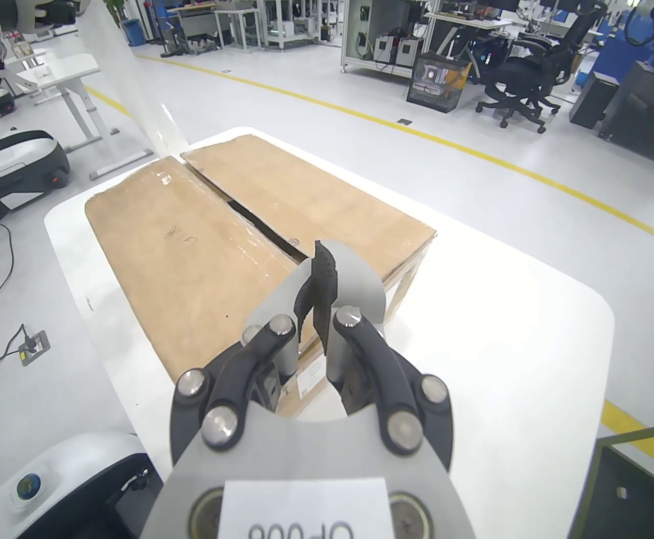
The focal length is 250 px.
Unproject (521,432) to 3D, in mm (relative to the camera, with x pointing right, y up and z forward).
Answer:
(236, -194, 258)

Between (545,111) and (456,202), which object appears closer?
(456,202)

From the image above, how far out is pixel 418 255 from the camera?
0.223 meters

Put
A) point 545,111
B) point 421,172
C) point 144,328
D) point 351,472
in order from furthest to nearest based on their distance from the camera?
point 545,111
point 421,172
point 144,328
point 351,472

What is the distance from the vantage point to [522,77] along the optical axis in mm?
2071

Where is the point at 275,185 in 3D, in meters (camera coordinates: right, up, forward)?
(-0.048, 0.088, 0.278)

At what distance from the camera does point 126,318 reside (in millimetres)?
363

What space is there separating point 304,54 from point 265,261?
5028 millimetres

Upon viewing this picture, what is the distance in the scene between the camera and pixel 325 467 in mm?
52

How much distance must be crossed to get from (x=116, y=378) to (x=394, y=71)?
3.693 meters

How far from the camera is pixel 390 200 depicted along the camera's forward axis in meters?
0.518

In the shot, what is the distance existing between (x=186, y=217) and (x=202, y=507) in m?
0.248

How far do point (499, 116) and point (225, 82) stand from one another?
3165mm

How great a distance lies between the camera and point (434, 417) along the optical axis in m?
0.063

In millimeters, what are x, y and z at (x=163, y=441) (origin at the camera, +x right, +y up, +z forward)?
(-171, -200, 266)

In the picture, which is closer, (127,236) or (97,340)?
(127,236)

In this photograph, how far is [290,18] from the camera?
395.8cm

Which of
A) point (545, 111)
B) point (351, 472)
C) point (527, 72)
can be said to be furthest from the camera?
point (545, 111)

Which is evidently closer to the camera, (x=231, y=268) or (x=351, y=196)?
(x=231, y=268)

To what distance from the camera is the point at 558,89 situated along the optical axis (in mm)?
2779

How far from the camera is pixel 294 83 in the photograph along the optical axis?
2.896 meters

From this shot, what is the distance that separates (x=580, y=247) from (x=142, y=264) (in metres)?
1.916

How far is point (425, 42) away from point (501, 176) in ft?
6.194
